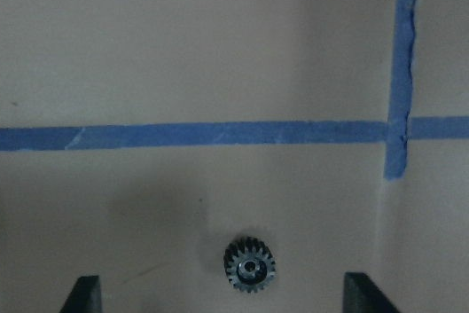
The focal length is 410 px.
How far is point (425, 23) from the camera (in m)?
0.171
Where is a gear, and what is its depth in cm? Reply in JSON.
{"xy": [249, 260], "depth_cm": 17.9}
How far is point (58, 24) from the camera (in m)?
0.166
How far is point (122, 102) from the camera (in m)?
0.172
